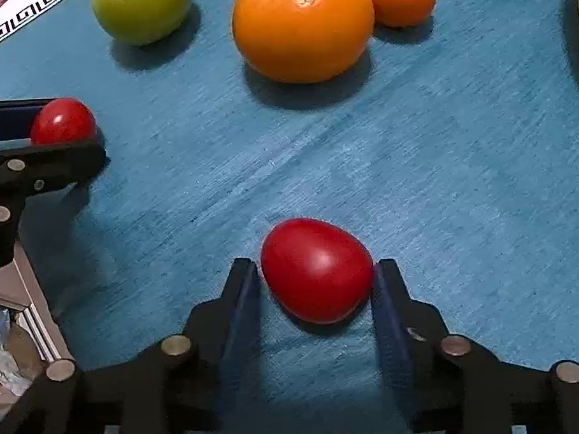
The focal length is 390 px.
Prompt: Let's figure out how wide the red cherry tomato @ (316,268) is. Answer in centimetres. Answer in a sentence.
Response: Edge to edge, the red cherry tomato @ (316,268) spans 3.5 cm.

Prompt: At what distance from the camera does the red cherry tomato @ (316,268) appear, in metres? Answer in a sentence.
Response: The red cherry tomato @ (316,268) appears at a camera distance of 0.106 m.

